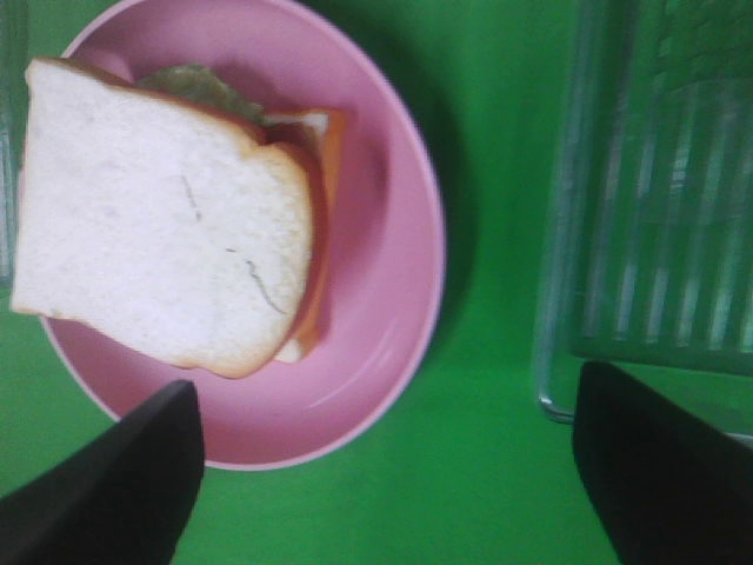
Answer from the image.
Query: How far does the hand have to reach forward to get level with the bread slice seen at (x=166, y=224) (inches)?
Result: Estimated 4.4 inches.
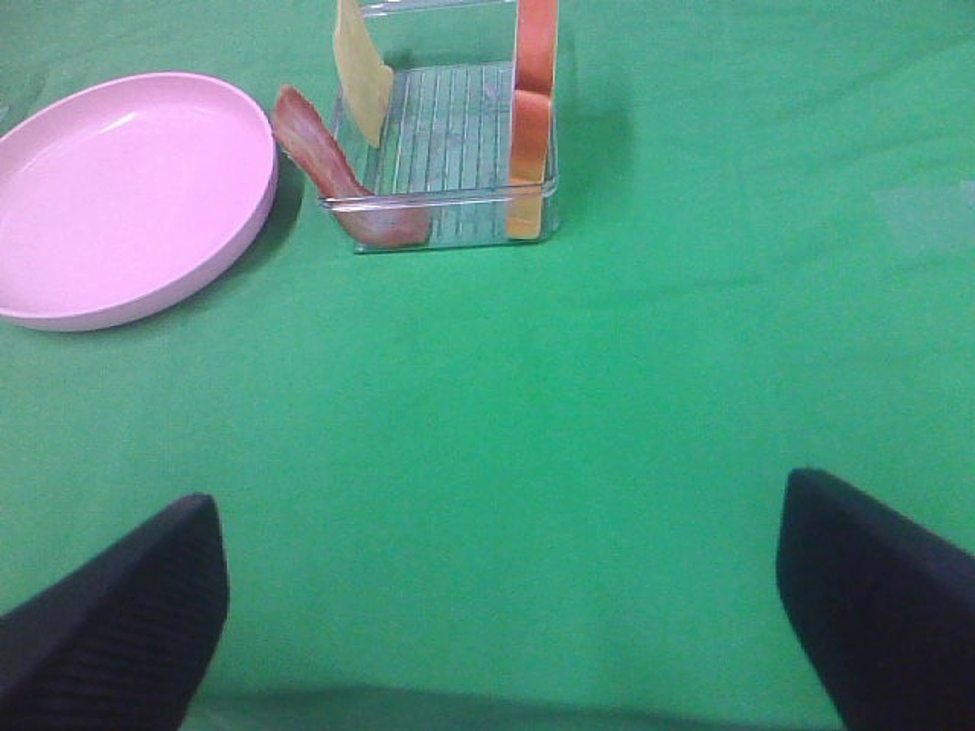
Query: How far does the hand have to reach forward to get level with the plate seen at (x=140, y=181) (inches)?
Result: Estimated 15.4 inches.
